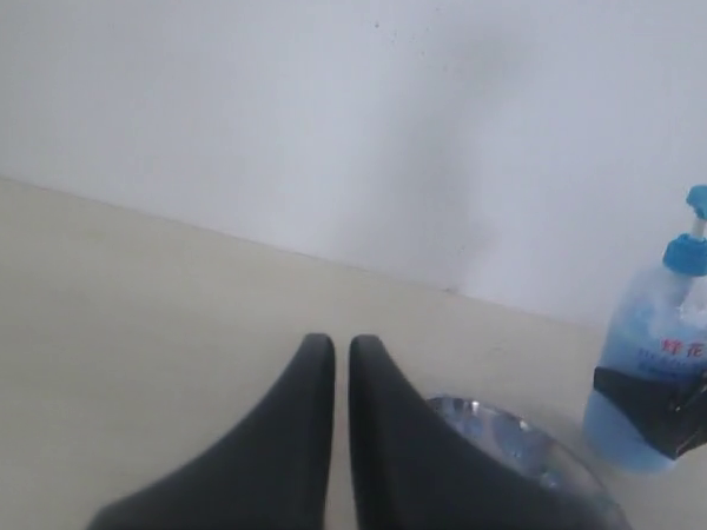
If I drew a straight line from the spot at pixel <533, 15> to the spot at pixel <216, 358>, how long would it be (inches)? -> Around 18.7 inches, point to point.
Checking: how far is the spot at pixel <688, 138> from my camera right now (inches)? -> 28.1 inches or so.
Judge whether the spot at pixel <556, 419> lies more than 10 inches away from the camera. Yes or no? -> Yes
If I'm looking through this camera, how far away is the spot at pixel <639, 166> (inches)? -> 28.6 inches from the camera.
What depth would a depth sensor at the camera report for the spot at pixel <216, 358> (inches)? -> The depth is 19.1 inches.
